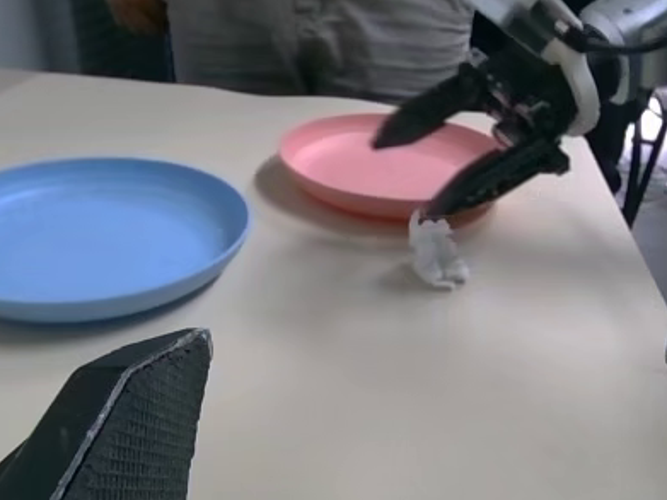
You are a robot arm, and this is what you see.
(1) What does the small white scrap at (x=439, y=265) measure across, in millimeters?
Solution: Close to 29 millimeters.
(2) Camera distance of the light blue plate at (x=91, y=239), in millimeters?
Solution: Close to 419 millimeters.
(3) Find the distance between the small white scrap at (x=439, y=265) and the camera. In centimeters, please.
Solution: About 41.7 centimeters.
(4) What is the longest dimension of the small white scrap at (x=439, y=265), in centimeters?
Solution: It's 5.2 centimeters long.
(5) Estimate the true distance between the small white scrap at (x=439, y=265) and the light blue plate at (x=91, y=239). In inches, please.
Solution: They're about 8.6 inches apart.
